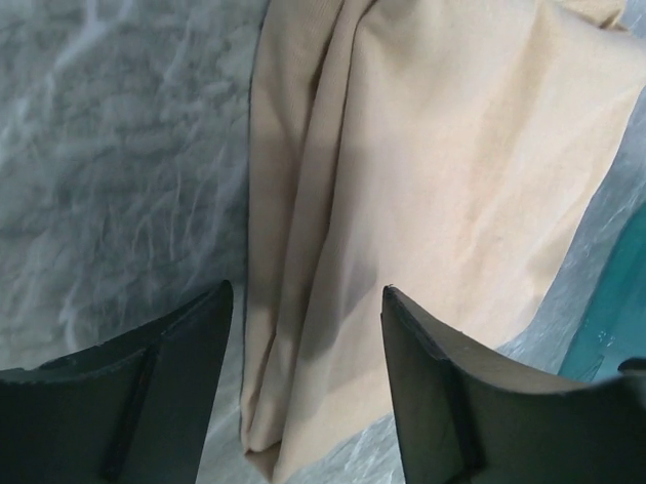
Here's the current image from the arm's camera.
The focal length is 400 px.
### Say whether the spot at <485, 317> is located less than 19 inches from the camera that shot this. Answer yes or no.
yes

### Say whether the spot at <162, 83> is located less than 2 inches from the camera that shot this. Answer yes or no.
no

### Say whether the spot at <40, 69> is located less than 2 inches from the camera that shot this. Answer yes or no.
no

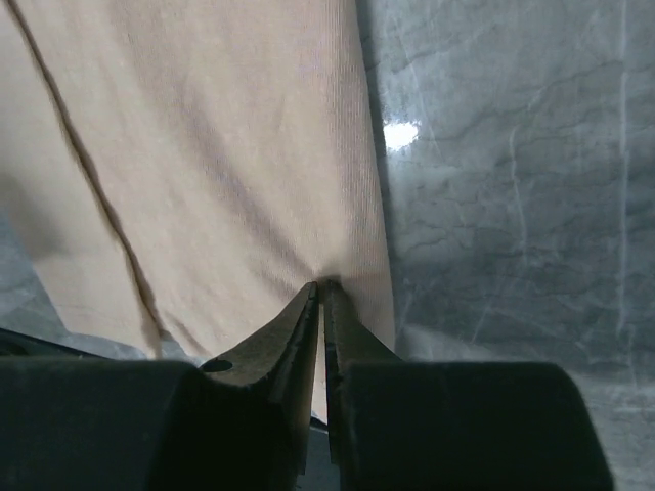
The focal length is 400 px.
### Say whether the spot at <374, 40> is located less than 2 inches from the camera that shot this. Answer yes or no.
no

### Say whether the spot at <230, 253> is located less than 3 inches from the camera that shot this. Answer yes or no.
no

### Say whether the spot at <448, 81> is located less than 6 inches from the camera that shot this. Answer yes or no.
yes

